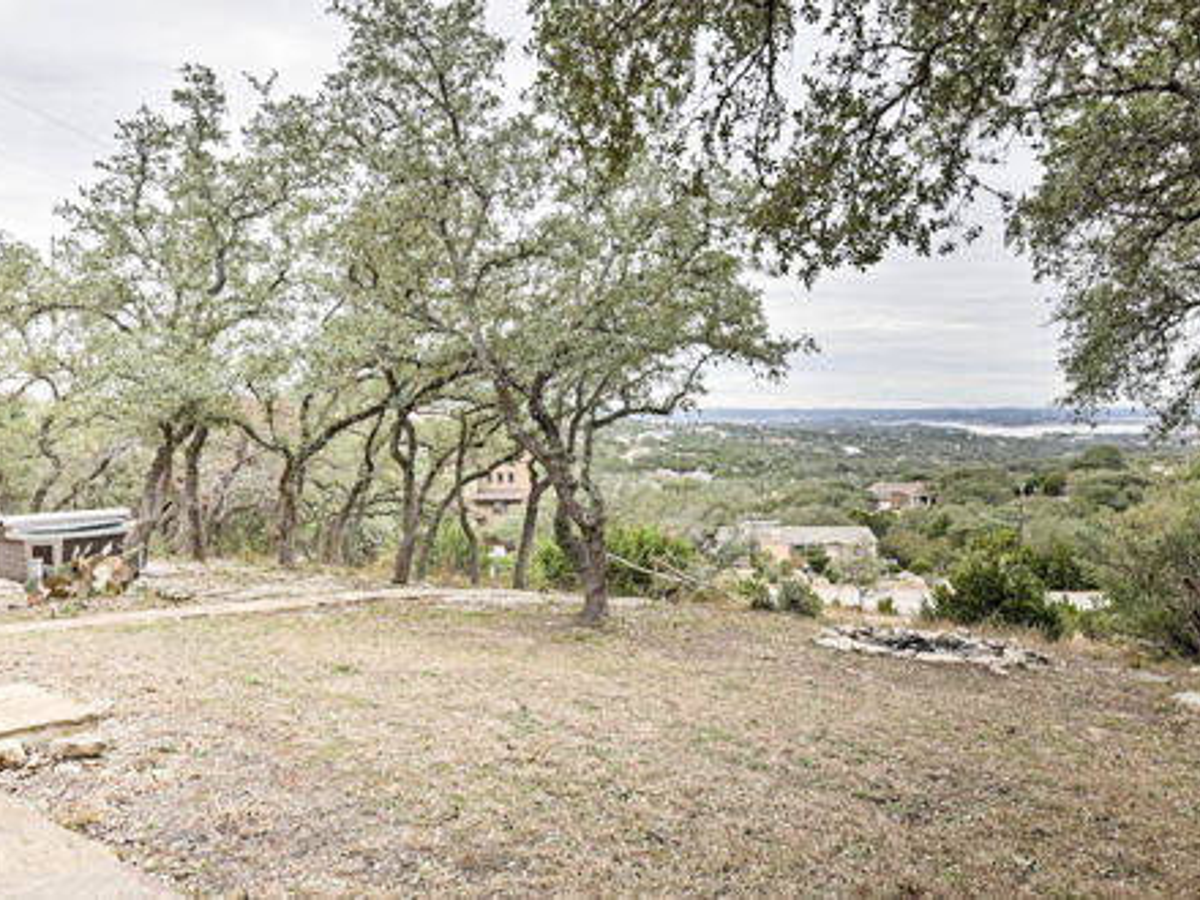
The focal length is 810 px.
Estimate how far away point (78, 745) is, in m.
3.563
